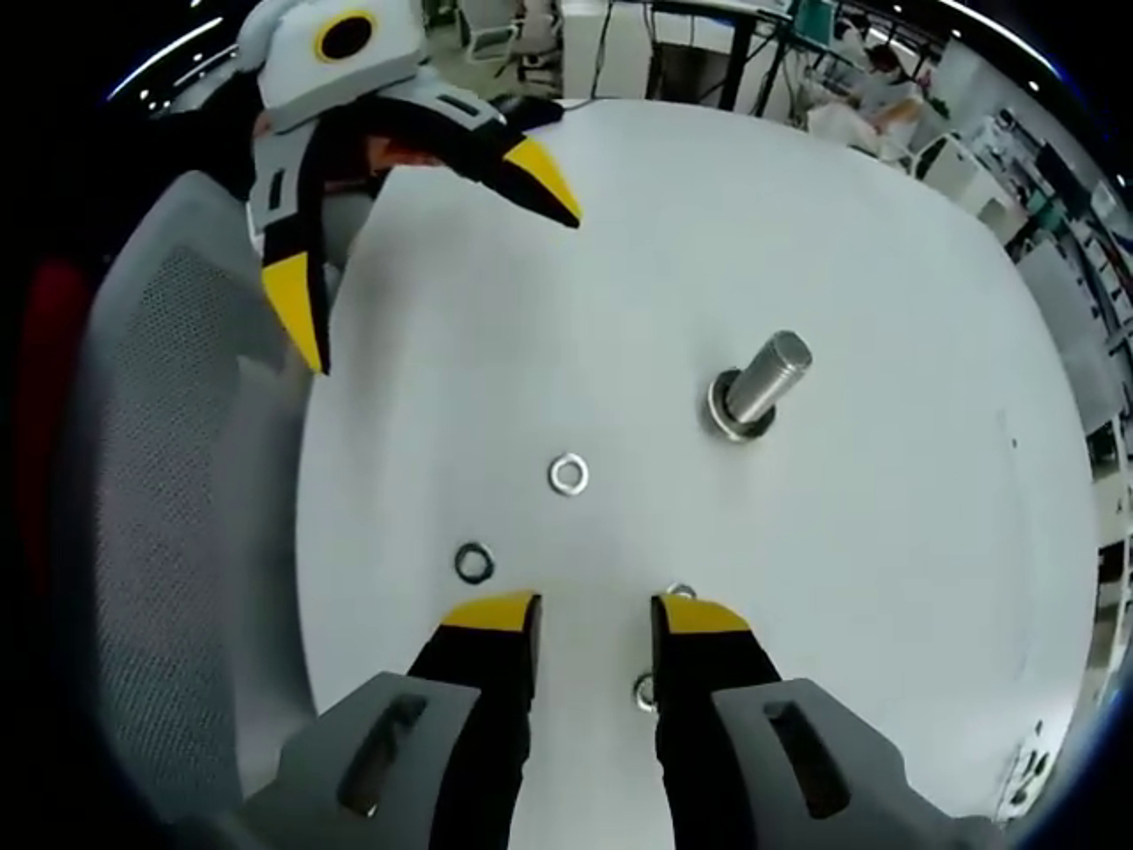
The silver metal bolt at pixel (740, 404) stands 7cm high.
